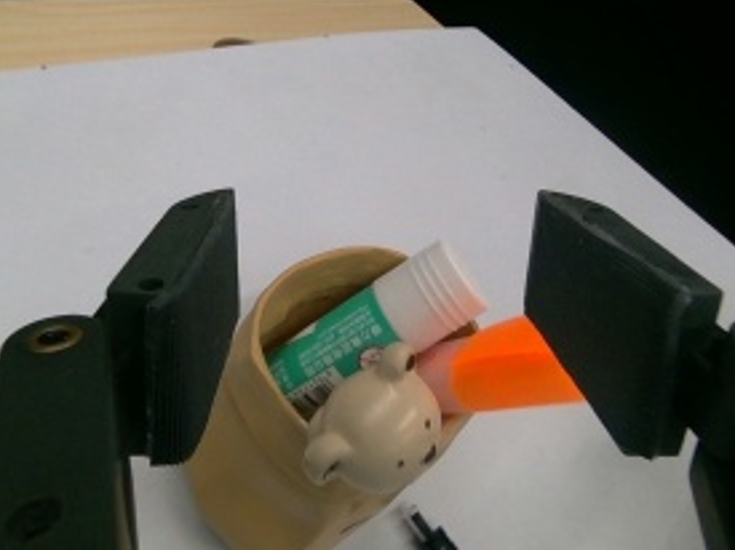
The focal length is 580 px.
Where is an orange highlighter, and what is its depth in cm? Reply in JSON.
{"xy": [487, 369], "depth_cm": 14.7}
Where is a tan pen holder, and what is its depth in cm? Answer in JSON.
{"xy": [263, 505], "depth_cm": 16.4}
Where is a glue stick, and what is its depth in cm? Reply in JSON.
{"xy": [420, 303], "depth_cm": 16.6}
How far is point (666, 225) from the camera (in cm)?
43.0
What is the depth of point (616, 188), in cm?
43.8
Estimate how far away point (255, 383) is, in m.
0.149
